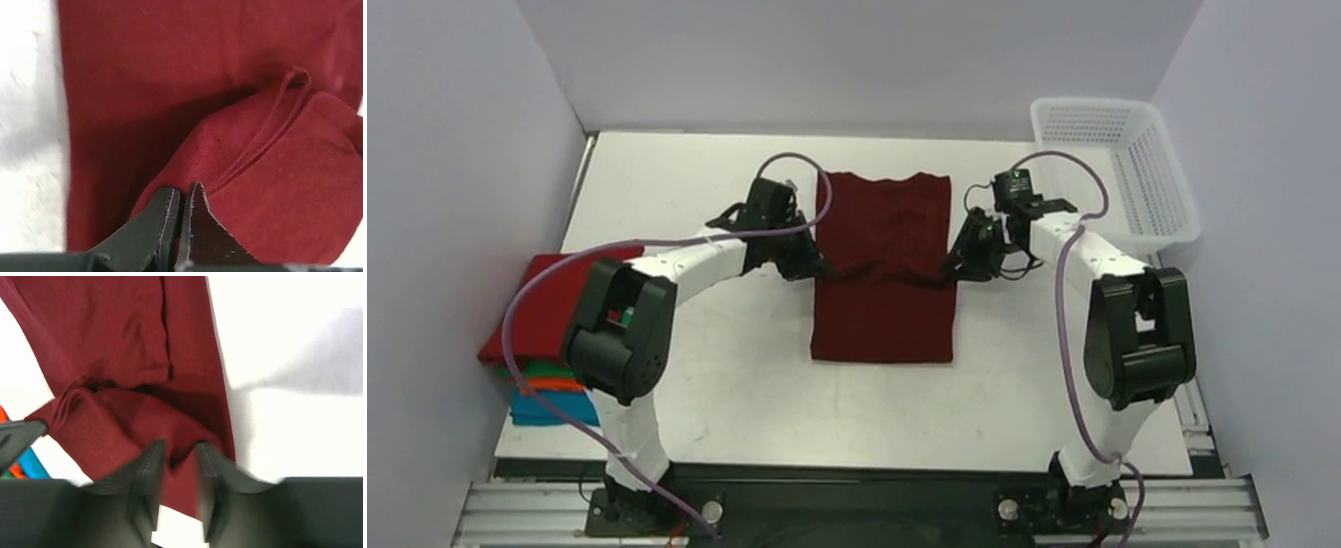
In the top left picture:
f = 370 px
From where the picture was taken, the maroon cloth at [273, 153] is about 23 centimetres away.
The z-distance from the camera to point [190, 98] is 20 centimetres.
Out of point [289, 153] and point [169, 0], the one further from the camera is point [289, 153].
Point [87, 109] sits 17 centimetres from the camera.
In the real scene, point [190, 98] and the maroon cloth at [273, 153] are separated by 7 centimetres, point to point.
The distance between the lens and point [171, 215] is 10 centimetres.
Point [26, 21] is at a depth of 14 centimetres.
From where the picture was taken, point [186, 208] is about 11 centimetres away.
